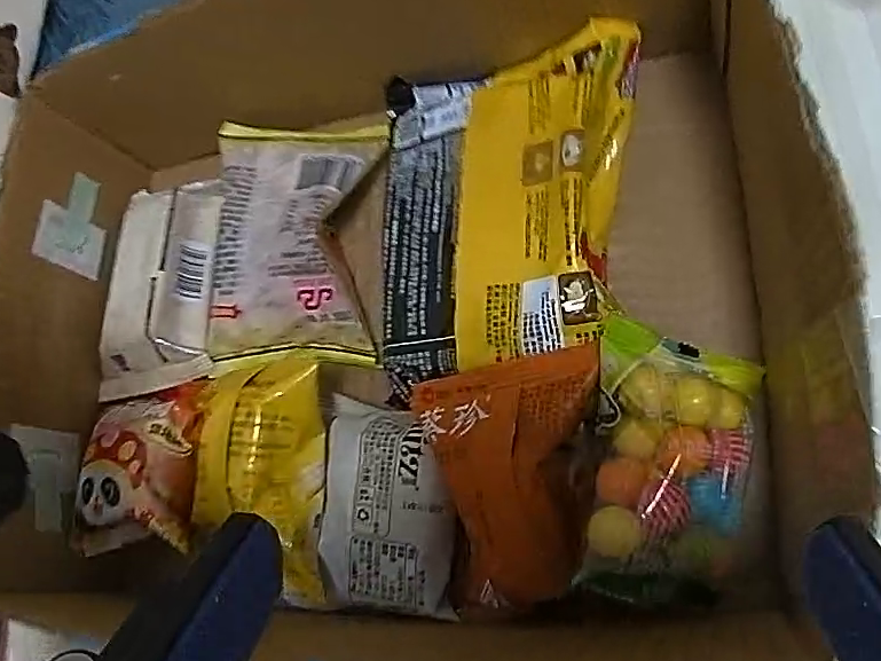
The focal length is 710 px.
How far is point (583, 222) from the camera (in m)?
0.25
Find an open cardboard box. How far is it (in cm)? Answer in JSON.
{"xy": [788, 191], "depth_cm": 20.8}
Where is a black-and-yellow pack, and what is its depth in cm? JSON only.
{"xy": [502, 214], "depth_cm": 25.7}
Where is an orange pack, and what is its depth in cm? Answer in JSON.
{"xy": [525, 466], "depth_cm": 22.5}
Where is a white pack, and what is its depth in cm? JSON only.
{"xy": [387, 512], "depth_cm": 25.7}
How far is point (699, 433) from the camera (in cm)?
22.6
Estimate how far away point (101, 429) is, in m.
0.28
